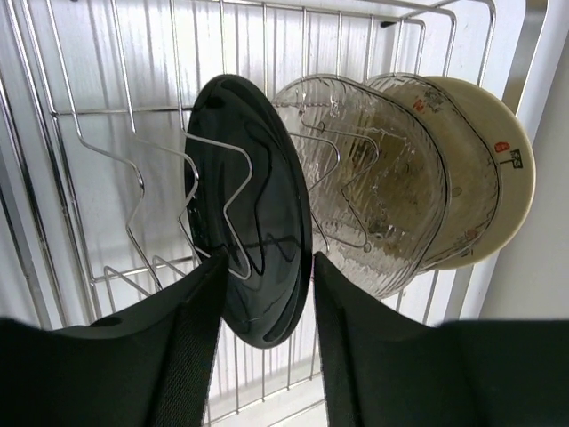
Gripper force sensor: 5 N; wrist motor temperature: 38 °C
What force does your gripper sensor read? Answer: 5 N
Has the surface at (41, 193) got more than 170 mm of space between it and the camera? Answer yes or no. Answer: Yes.
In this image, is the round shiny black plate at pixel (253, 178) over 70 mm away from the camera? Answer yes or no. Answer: Yes.
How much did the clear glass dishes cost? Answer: Can't tell from the photo.
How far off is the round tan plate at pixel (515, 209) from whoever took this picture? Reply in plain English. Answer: From the lens, the round tan plate at pixel (515, 209) is about 233 mm away.
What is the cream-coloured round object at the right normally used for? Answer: It is normally used for serving or eating food.
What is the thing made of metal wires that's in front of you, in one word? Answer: Rack
